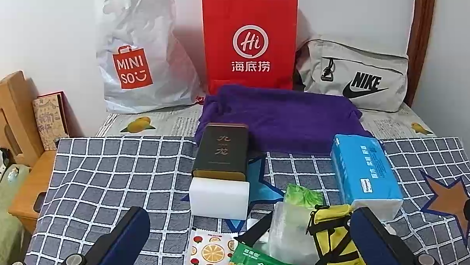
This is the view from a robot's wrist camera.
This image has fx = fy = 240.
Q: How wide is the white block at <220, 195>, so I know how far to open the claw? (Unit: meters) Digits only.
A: 0.080
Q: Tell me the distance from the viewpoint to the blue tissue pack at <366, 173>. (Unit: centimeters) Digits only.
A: 33.1
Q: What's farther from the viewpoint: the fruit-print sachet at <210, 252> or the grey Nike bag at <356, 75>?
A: grey Nike bag
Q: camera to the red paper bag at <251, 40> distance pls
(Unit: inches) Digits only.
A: 21.5
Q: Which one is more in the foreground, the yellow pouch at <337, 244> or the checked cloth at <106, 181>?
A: yellow pouch
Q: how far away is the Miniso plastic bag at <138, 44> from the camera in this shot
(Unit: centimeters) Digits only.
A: 43.9
